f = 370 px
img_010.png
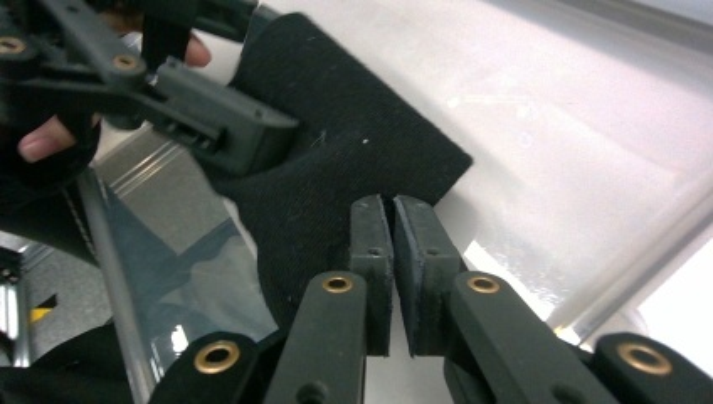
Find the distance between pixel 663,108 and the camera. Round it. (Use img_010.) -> about 13 cm
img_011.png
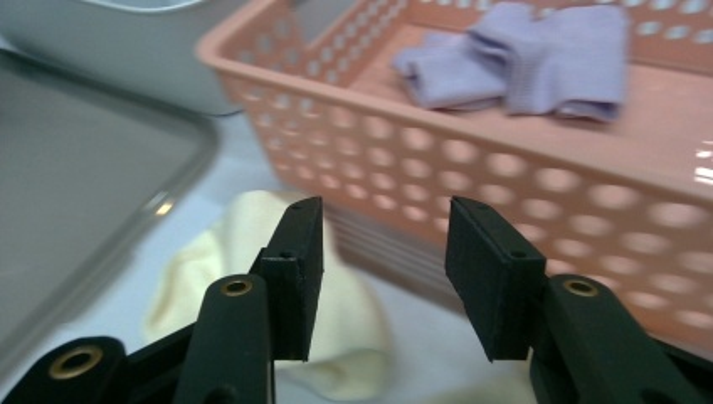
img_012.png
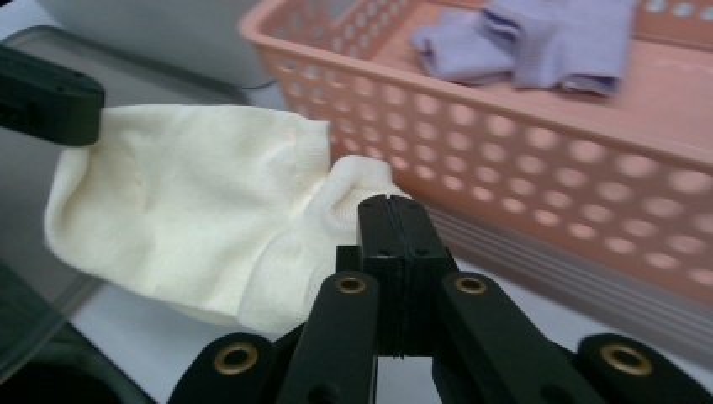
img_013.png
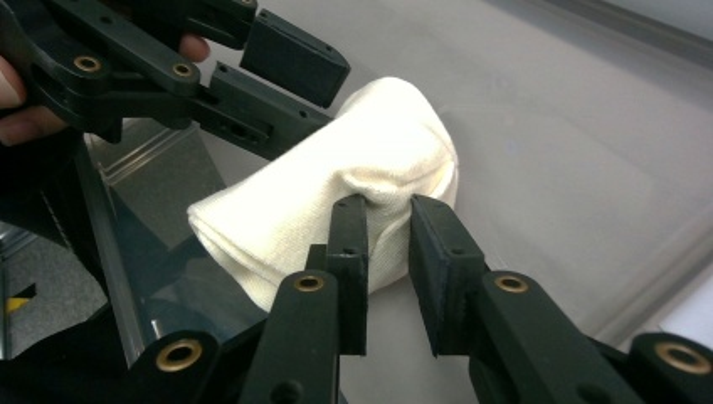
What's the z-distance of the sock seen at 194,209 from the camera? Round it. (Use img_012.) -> about 14 cm
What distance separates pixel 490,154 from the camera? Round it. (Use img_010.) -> about 14 cm
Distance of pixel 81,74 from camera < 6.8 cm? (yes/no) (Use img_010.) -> no
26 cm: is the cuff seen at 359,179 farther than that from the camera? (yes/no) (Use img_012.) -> no
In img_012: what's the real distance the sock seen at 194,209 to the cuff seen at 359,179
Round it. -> about 7 cm
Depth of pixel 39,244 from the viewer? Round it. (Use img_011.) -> about 20 cm
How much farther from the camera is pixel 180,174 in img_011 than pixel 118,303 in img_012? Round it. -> 3 cm
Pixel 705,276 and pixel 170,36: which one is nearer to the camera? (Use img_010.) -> pixel 705,276
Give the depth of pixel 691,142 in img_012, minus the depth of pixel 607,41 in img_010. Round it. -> 6 cm
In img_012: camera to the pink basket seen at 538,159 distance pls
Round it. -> about 14 cm
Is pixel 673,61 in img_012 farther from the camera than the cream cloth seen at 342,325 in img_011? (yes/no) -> yes
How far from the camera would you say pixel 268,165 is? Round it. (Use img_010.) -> about 10 cm
